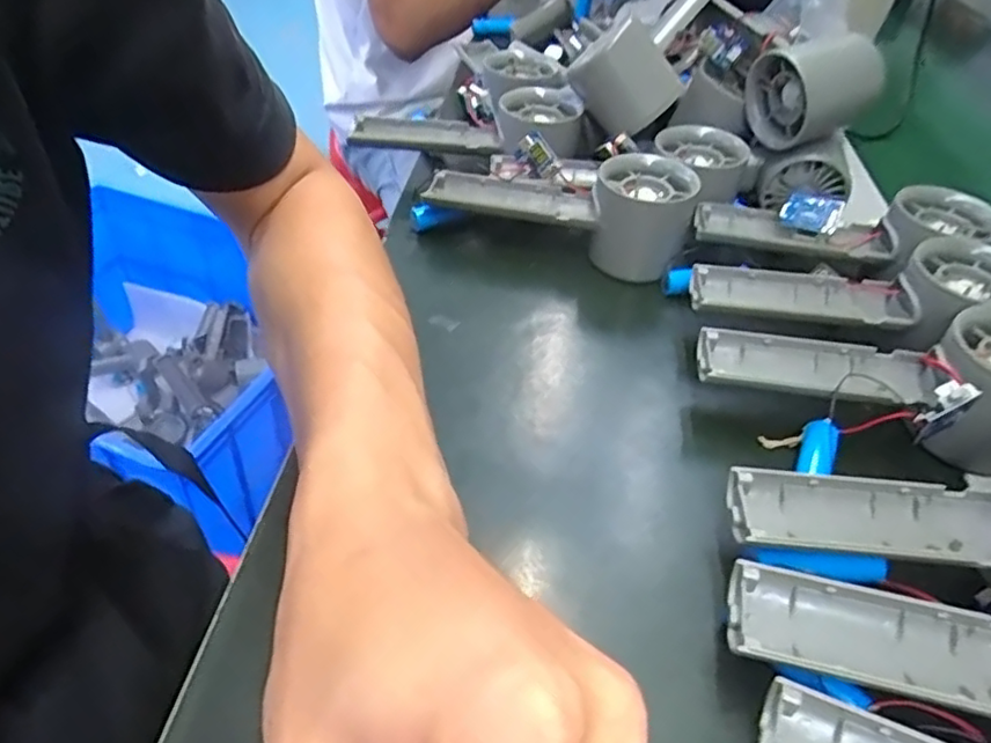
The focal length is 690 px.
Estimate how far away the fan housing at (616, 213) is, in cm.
42.3
